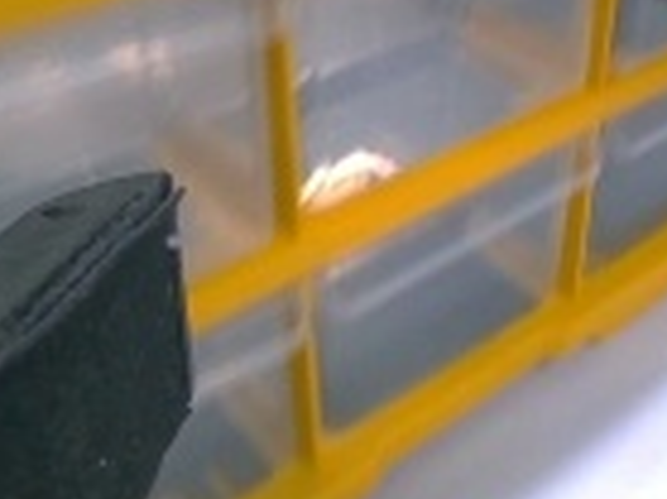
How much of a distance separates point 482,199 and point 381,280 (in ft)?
0.144

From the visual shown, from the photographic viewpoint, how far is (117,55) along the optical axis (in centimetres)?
23.1

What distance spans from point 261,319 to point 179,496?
65 mm

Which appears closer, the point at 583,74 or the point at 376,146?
the point at 376,146

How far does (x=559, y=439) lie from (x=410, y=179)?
5.24 inches

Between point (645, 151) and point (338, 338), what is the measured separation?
0.147 metres

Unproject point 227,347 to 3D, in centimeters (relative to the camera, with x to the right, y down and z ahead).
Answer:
(-2.6, 2.5, 28.7)

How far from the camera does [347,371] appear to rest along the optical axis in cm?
34.0

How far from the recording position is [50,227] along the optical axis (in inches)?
3.58

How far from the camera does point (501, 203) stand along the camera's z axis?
0.330m

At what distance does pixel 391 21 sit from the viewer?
27.1cm

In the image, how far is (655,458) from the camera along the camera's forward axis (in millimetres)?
373

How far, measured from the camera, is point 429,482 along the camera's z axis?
0.371 meters

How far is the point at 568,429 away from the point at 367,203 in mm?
142

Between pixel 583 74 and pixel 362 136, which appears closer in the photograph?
pixel 362 136

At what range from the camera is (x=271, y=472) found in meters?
0.341

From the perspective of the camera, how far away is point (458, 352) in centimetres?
37.8

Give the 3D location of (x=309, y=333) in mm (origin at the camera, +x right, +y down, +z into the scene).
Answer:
(-5, 23, 301)

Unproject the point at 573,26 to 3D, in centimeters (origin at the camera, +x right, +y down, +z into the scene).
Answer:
(7.6, -7.0, 31.9)

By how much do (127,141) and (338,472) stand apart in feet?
0.491
